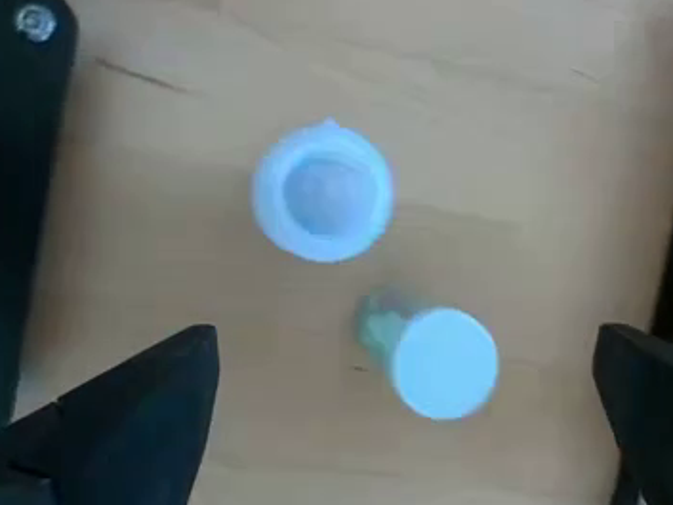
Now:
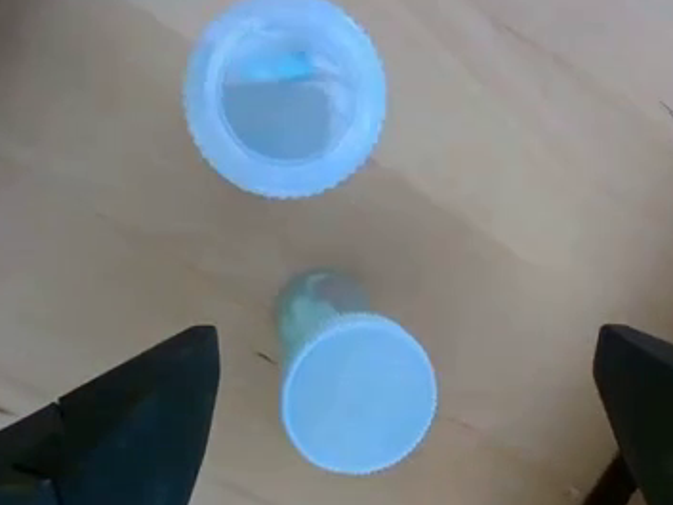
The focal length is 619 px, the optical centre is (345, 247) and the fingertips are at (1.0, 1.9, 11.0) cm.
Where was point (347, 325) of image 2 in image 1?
[422, 322]
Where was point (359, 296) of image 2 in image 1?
[416, 297]
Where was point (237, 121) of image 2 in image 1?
[302, 219]
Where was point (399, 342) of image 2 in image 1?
[458, 321]
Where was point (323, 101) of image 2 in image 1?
[354, 187]
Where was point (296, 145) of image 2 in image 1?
[346, 220]
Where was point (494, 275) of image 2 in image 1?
[504, 246]
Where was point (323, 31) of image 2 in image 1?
[339, 148]
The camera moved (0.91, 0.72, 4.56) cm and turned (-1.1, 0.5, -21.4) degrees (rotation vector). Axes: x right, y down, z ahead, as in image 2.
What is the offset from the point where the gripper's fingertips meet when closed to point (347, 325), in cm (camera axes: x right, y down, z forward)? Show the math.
In image 1: (422, 322)
Lens distortion: small
With the camera's turn undone = (422, 322) rotated by (1.1, -0.5, 21.4) degrees = (386, 332)
Shift in x = 386 - 347 = 39 px
Pixels from centre = 386 - 345 = 41 px
Depth = (focal length * move right - pixels from centre * move ahead) / shift = (619 * 0.91 - 41 * 4.56) / 39 = (563.29 - 186.96) / 39 = 376.33 / 39 = 9.6 cm
Right of the camera = (x - centre x) * depth / focal length = (347 - 345) * 9.6 / 619 = 0.0 cm
Down from the camera = (y - centre y) * depth / focal length = (325 - 247) * 9.6 / 619 = 1.2 cm
Offset = (right, down, depth) - fingertips = (0.0, 1.2, 9.6) - (1.0, 1.9, 11.0) = (-1.0, -0.7, -1.4) cm
Between the fingers? maybe
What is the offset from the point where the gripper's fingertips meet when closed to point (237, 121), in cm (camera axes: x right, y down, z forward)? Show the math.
In image 1: (302, 219)
Lens distortion: small
With the camera's turn undone = (302, 219) rotated by (1.1, -0.5, 21.4) degrees = (312, 193)
Shift in x = 312 - 237 = 75 px
Pixels from centre = 312 - 345 = -33 px
Depth = (focal length * move right - pixels from centre * move ahead) / shift = (619 * 0.91 - (-33) * 4.56) / 75 = (563.29 - (-150.48)) / 75 = 713.77 / 75 = 9.5 cm
Right of the camera = (x - centre x) * depth / focal length = (237 - 345) * 9.5 / 619 = -1.7 cm
Down from the camera = (y - centre y) * depth / focal length = (121 - 247) * 9.5 / 619 = -1.9 cm
Offset = (right, down, depth) - fingertips = (-1.7, -1.9, 9.5) - (1.0, 1.9, 11.0) = (-2.7, -3.8, -1.5) cm
Between the fingers? no
